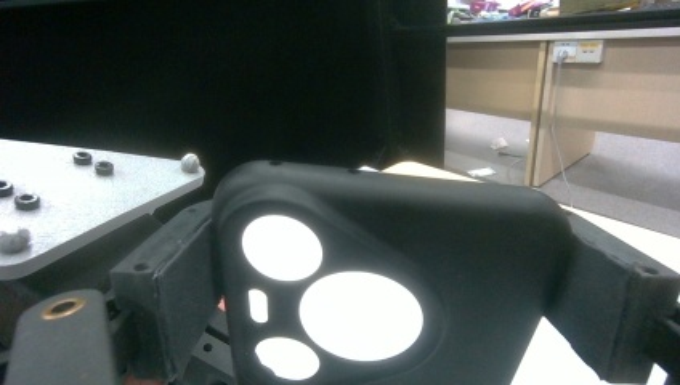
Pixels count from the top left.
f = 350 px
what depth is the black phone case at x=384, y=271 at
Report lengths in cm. about 8.0 cm
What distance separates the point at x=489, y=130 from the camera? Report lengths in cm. about 241.9 cm
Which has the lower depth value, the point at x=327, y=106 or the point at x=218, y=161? the point at x=218, y=161
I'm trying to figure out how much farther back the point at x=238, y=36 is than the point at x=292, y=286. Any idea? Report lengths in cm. about 107.5 cm
